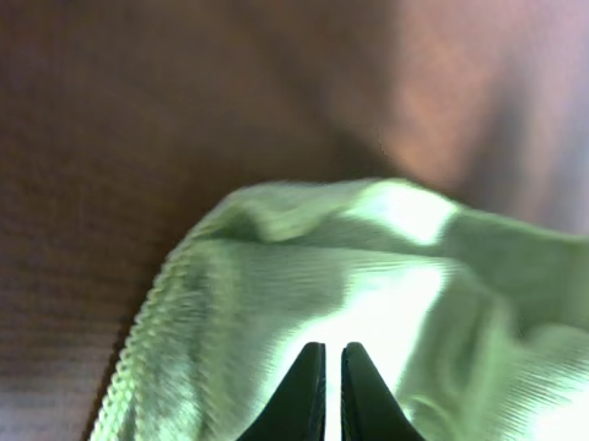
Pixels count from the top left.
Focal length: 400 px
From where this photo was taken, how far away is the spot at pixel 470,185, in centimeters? 17.2 centimeters.
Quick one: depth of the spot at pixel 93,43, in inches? 2.9 inches.
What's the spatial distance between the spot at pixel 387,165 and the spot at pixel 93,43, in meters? 0.091 meters.
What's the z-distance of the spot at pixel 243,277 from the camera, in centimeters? 10.7 centimeters.
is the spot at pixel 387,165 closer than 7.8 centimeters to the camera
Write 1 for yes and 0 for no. 0
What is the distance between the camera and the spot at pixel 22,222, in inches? 3.0 inches.
